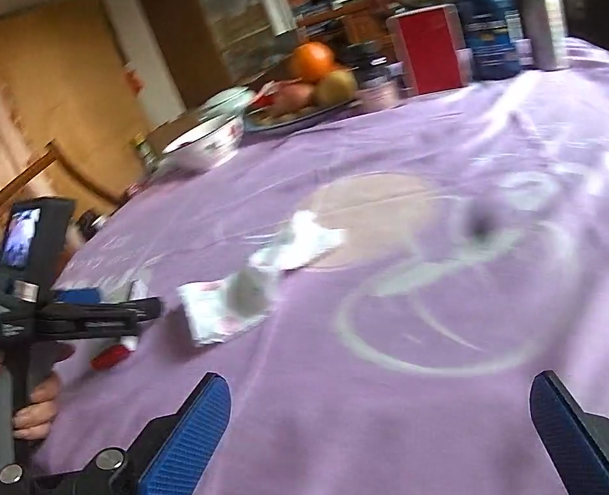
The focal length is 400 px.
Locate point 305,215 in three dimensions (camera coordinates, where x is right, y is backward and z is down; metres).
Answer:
(0.001, -0.340, -0.027)

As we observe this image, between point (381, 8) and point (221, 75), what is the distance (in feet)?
6.60

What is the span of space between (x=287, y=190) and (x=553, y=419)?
15.88 inches

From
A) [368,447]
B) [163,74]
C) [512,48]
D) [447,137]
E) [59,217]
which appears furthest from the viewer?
[163,74]

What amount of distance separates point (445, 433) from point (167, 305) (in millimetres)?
281

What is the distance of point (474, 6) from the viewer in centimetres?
50.6

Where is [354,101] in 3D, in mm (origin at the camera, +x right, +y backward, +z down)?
(77, -643, -248)

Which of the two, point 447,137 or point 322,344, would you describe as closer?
point 322,344

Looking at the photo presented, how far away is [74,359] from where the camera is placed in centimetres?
35.7

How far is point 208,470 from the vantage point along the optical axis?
188 mm

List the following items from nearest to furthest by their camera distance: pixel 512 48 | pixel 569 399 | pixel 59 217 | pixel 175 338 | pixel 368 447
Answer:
pixel 569 399
pixel 368 447
pixel 59 217
pixel 175 338
pixel 512 48

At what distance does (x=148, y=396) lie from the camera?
0.869ft

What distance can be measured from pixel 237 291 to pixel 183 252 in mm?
156

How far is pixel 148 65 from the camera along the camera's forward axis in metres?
2.42

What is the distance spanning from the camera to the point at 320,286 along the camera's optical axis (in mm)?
294

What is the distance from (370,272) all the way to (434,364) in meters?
0.10

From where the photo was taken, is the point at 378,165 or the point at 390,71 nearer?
the point at 378,165

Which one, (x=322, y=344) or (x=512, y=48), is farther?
(x=512, y=48)

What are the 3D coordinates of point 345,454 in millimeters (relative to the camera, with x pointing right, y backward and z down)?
(16, -168, 96)

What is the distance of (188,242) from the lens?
455 mm

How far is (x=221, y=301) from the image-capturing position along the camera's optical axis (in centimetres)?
31.1

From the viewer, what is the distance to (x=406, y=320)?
0.23 m

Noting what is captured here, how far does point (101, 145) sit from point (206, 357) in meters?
2.35
